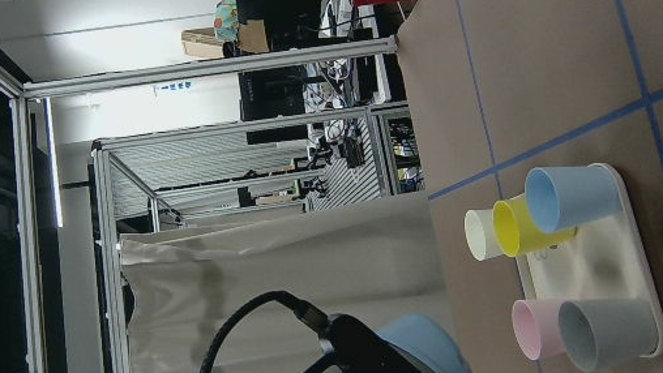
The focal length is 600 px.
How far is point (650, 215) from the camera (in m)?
0.643
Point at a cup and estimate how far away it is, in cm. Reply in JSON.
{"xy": [567, 197], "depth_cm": 65.8}
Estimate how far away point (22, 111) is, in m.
1.418
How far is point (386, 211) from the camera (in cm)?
196.0
